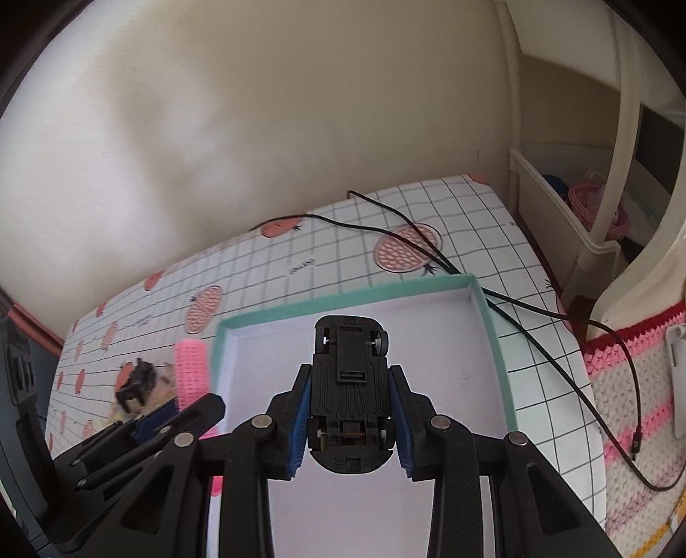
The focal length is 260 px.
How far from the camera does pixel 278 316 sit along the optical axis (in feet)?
0.782

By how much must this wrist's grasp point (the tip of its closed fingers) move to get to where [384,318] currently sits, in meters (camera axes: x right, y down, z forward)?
(0.028, -0.017, 0.084)

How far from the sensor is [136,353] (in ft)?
0.968

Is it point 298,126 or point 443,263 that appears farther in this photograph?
point 298,126

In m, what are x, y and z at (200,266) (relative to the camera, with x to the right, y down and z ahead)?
(-0.231, -0.043, 0.359)

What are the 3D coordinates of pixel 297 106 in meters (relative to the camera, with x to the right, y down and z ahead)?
(-0.075, -0.272, 0.304)

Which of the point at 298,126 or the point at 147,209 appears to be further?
the point at 147,209

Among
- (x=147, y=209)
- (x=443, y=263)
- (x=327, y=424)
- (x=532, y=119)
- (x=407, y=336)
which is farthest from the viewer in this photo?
(x=147, y=209)

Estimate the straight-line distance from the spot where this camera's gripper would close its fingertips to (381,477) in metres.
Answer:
0.088

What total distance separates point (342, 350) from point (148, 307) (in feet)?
1.356

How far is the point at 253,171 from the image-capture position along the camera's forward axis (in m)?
0.372

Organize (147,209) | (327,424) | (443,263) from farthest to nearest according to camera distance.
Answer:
(147,209)
(443,263)
(327,424)

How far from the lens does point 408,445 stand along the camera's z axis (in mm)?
69

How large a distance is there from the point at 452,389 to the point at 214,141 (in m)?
0.448

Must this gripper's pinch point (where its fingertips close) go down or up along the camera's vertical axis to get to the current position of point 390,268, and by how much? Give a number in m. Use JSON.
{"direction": "up", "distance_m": 0.062}

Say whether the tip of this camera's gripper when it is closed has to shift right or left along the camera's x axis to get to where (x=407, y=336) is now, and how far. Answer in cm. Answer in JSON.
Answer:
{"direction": "right", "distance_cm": 4.4}

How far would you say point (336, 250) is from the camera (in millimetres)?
284

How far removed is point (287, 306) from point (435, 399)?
0.147m

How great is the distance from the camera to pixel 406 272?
239mm

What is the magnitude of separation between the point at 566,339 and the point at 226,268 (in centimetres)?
39.4

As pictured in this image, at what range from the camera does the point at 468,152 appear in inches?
14.41

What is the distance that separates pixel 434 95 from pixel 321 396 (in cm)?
42.1

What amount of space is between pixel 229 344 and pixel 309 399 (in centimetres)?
18.0

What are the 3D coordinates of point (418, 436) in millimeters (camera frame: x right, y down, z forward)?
(21, 44, 70)

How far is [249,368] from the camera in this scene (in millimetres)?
224

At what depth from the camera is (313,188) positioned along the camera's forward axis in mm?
408
